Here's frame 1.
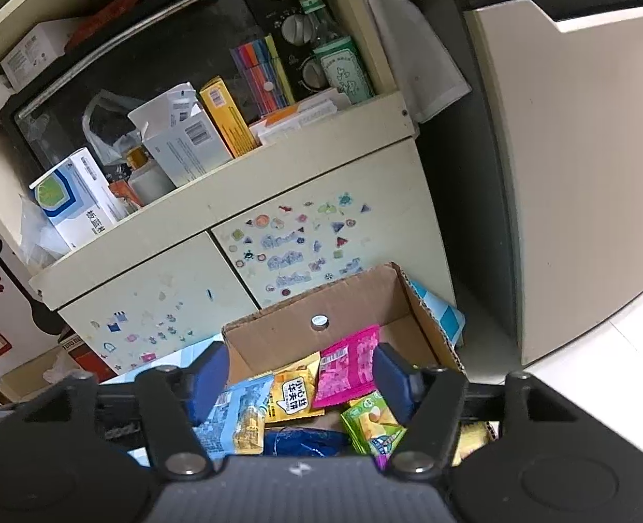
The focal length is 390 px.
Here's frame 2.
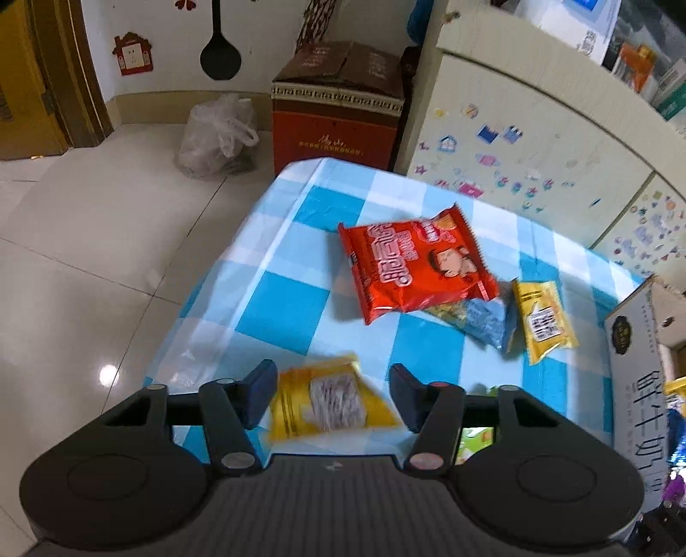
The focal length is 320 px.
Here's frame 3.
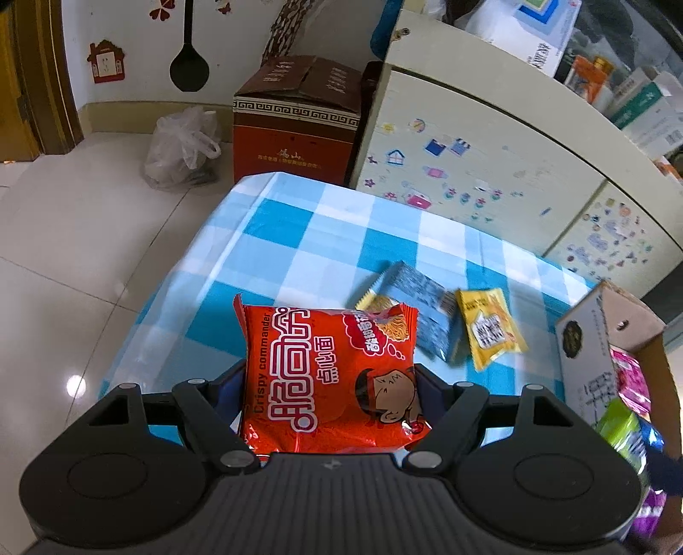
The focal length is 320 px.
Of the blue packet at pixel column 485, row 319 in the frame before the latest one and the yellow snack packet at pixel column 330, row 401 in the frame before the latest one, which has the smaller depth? The yellow snack packet.
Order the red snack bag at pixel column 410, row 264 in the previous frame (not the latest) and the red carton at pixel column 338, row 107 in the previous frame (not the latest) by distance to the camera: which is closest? The red snack bag.
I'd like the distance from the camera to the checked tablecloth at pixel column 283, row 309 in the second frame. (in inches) About 8.9 in.
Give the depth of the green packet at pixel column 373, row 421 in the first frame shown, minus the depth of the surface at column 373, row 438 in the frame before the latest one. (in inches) 3.5 in.
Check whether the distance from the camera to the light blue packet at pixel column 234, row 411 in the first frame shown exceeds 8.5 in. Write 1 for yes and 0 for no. 1
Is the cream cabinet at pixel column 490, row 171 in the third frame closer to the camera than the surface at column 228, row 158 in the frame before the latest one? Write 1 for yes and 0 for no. 1
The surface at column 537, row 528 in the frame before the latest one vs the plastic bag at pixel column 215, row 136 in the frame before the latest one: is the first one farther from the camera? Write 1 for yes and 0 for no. 0
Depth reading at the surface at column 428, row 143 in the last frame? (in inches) About 10.7 in.
